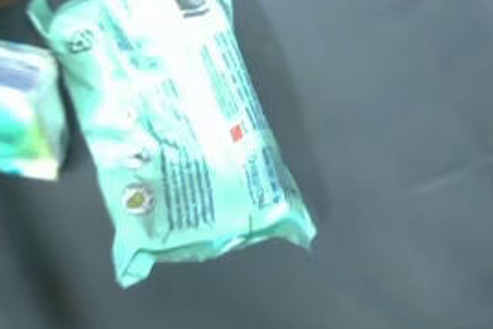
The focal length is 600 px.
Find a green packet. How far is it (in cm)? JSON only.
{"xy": [196, 182], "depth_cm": 22.2}
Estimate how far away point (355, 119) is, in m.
0.245
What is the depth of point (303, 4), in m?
0.246
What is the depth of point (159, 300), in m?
0.248
